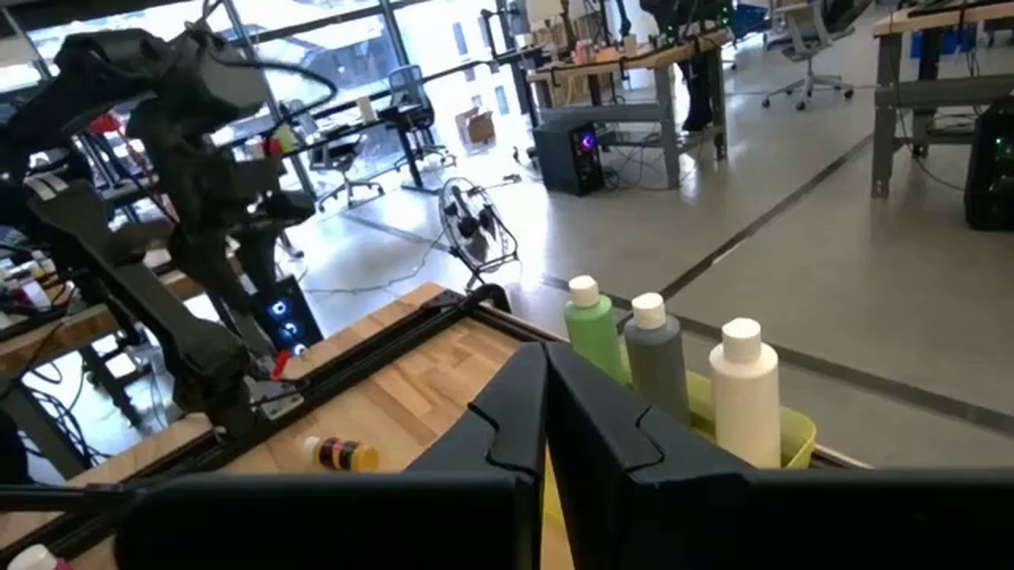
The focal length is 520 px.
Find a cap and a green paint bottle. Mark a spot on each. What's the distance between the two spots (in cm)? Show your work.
Cap: at (740, 331), depth ≈ 38.7 cm
Green paint bottle: at (590, 317), depth ≈ 51.1 cm
Gap across the image ≈ 9.3 cm
Depth gap = 51.1 - 38.7 = 12.4 cm
Distance = √(gap across the image² + depth gap²) = √(9.3² + 12.4²) = 15.5 cm
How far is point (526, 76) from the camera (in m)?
3.855
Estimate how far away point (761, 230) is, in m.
2.584
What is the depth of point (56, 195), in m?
0.574
